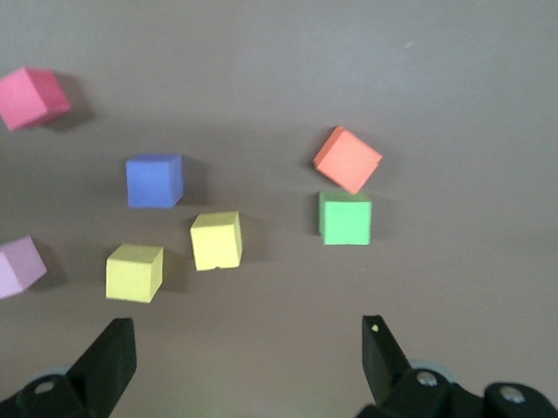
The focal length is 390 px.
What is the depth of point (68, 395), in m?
0.099
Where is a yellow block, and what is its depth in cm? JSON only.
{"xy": [135, 266], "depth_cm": 53.5}
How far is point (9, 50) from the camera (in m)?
0.527
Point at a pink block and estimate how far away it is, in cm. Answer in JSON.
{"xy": [28, 98], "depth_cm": 48.1}
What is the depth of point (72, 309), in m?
0.615
